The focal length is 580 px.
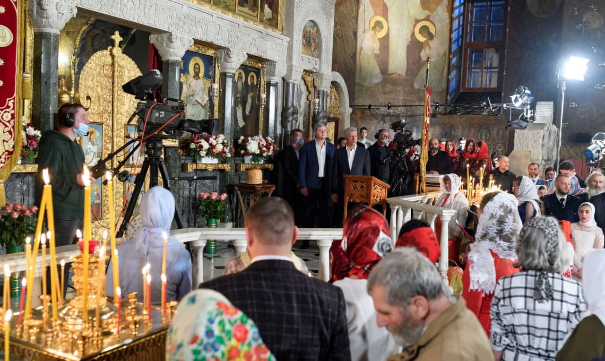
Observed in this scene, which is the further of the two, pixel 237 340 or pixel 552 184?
pixel 552 184

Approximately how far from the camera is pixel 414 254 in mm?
1845

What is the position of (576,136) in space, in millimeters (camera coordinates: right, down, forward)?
(8374, -1351, 17797)

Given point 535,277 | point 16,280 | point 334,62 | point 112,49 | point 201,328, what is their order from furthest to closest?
point 334,62, point 112,49, point 16,280, point 535,277, point 201,328

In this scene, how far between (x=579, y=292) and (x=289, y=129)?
903 centimetres

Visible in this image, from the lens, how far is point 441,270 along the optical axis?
206 inches

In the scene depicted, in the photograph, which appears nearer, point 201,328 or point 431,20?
point 201,328

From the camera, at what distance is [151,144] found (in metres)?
4.69

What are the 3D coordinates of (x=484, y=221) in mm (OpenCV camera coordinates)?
(1106, 249, 3541)

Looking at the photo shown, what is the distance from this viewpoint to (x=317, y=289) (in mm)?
1991

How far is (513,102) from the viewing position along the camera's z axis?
16.3m

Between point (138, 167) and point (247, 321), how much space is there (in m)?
7.70

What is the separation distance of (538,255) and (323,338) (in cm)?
117

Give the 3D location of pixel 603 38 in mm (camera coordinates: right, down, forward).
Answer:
(9196, -4335, 17766)

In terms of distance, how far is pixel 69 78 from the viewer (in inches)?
297

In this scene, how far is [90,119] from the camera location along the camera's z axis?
7777mm

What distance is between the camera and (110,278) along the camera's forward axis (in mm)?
2879

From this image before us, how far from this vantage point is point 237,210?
979cm

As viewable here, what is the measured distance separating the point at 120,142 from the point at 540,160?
10.5 m

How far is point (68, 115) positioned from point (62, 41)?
10.5 feet

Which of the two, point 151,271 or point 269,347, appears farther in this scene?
point 151,271

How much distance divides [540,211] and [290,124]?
6230mm

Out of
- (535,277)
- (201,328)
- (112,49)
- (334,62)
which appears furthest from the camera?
(334,62)
